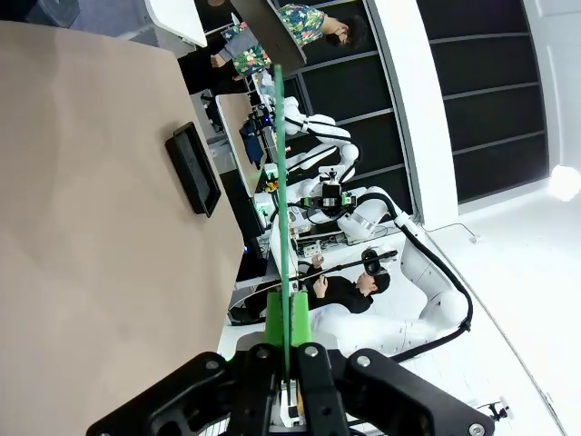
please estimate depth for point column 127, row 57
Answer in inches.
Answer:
19
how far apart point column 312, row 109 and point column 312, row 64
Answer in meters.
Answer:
0.65
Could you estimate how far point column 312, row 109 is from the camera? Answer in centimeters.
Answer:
444
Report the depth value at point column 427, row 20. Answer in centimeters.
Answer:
379
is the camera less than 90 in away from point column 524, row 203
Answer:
no
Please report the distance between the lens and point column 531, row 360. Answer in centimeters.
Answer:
222
